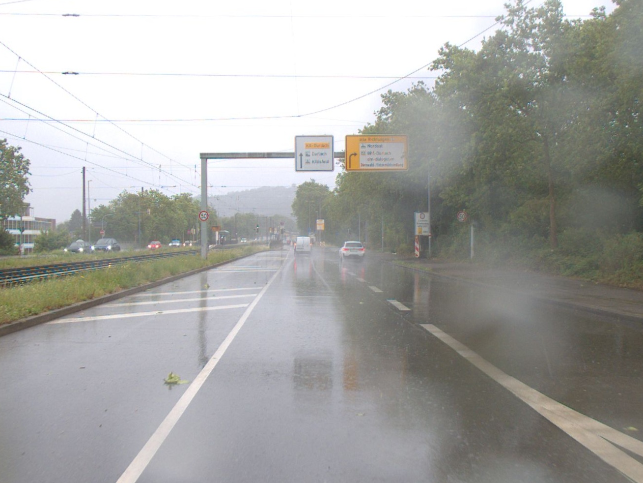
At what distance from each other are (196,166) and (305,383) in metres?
13.5

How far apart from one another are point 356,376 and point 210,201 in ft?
42.1

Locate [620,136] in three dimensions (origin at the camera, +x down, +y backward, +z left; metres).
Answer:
(-5.28, -41.62, -15.73)

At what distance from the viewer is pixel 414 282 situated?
56.7 meters

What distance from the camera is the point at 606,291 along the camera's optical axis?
2150 cm

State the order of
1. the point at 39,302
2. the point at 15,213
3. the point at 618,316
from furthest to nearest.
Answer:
1. the point at 15,213
2. the point at 618,316
3. the point at 39,302

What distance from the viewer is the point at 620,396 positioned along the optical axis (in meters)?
8.02

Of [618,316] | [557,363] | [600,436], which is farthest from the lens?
[618,316]

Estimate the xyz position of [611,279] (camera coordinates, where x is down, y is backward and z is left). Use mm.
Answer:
(1147, -25357, -9315)

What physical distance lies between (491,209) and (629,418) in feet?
123

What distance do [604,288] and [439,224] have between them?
35.0 meters

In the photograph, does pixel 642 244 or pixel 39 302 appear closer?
pixel 39 302

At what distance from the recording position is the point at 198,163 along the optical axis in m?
45.5

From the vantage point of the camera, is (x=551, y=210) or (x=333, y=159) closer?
(x=551, y=210)

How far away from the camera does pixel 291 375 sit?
150 feet

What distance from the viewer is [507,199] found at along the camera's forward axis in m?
49.2

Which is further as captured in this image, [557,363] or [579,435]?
[557,363]

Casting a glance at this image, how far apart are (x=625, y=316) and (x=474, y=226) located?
1197 inches

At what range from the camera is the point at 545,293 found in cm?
2120

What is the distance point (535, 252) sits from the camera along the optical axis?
35.2 metres

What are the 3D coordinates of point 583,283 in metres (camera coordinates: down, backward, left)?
(1.27, -24.94, -8.28)

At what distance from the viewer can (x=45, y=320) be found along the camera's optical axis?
14.1m

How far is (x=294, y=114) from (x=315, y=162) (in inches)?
113
